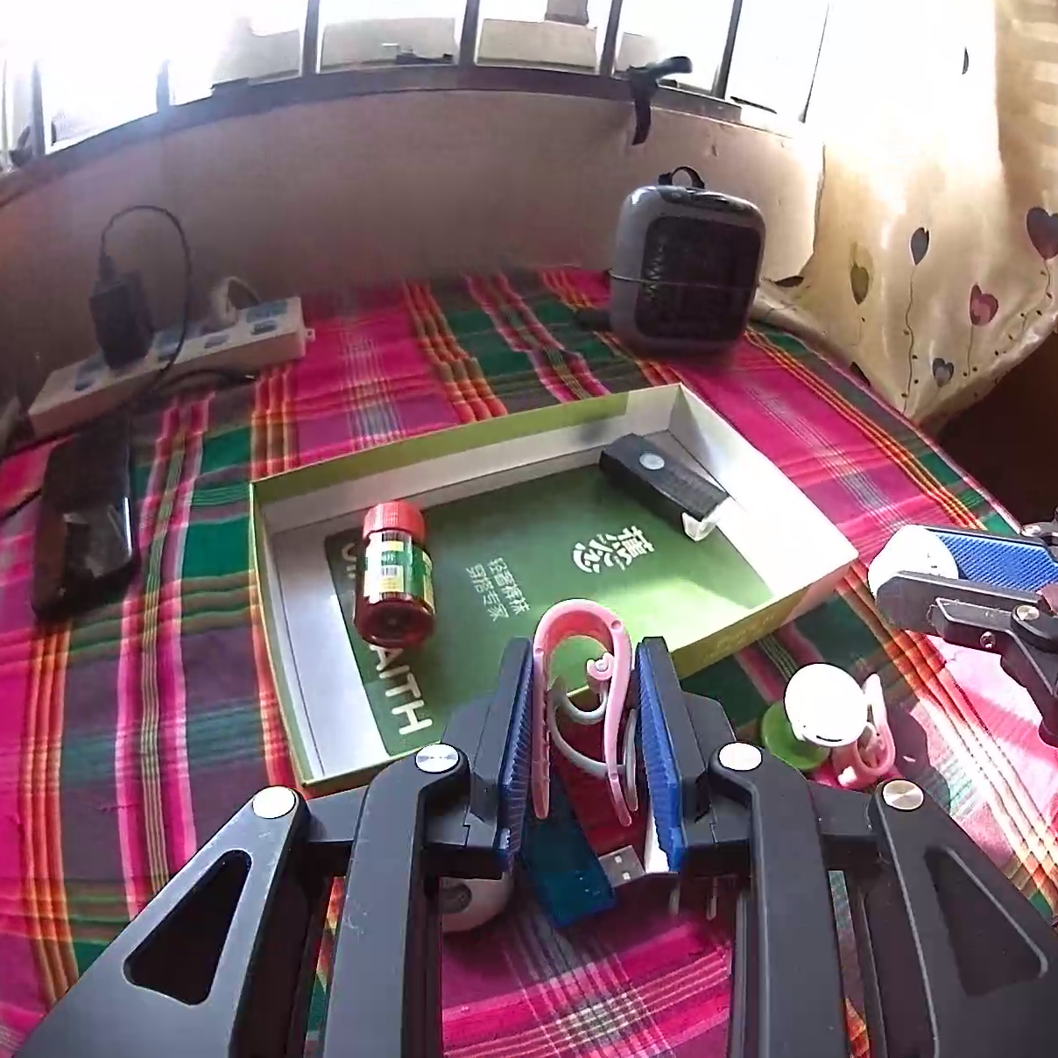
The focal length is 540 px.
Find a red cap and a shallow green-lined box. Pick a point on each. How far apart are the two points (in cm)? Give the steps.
Red cap: at (395, 514), depth ~ 21.3 cm
Shallow green-lined box: at (526, 522), depth ~ 25.8 cm
Difference across the image ~ 5.1 cm
Depth difference = 25.8 - 21.3 = 4.5 cm
Distance = sqrt(difference across the image**2 + depth difference**2) = sqrt(5.1**2 + 4.5**2) = 6.8 cm
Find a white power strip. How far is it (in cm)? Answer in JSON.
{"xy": [268, 332], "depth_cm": 33.3}
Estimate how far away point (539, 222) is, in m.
0.476
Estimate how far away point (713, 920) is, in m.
0.140
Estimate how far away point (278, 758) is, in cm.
16.1
